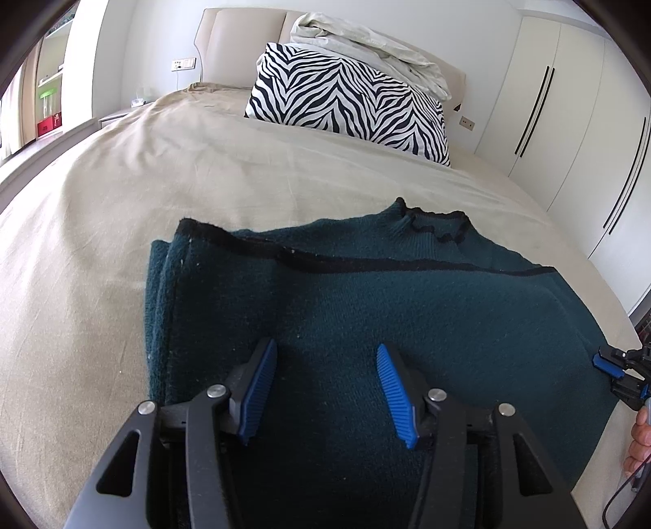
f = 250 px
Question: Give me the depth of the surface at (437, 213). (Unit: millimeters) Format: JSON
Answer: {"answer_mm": 270}

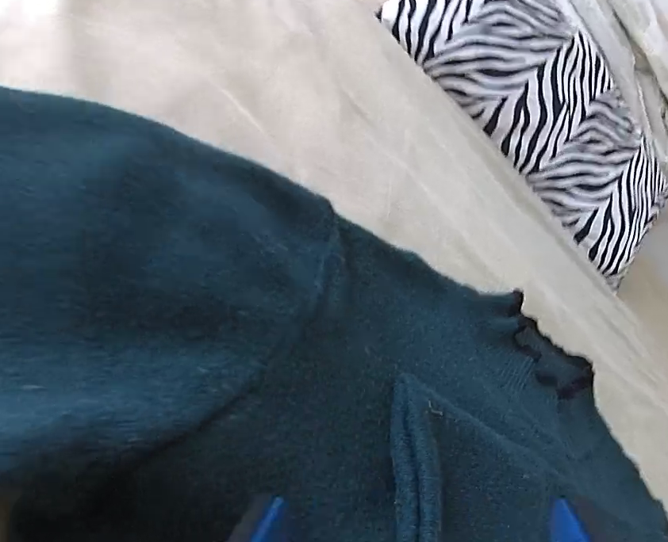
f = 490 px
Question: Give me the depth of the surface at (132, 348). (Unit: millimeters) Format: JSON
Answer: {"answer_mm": 122}

